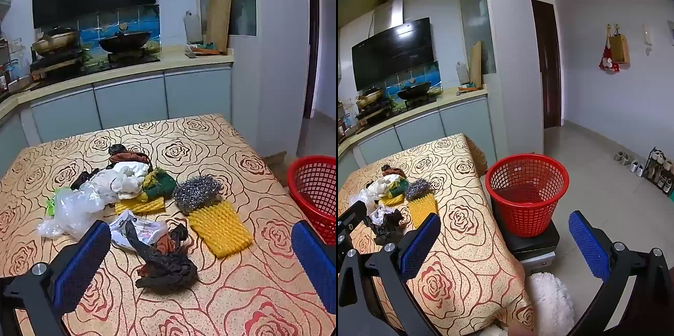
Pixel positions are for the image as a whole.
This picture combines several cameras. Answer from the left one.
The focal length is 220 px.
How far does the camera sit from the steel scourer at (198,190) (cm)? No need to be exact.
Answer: 32 cm
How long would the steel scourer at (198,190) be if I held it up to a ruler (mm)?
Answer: 73 mm
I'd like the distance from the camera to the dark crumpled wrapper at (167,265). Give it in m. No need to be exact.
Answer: 0.20 m
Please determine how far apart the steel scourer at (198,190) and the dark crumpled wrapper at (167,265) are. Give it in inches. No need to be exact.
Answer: 5 in
